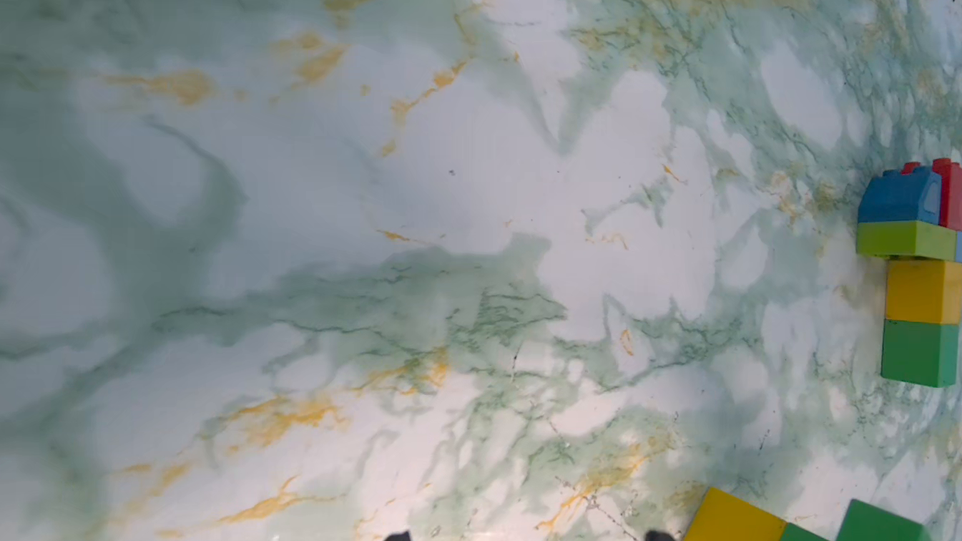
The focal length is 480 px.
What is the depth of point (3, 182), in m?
0.10
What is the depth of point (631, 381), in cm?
20.5
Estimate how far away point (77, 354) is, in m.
0.11
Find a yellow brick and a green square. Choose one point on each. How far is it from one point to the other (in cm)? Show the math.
Yellow brick: at (923, 285), depth ≈ 31.7 cm
Green square: at (919, 344), depth ≈ 31.7 cm
Offset across the image ≈ 3.7 cm
Depth offset = 31.7 − 31.7 = 0.0 cm
Total distance = √(offset across the image² + depth offset²) = √(3.7² + 0.0²) = 3.7 cm
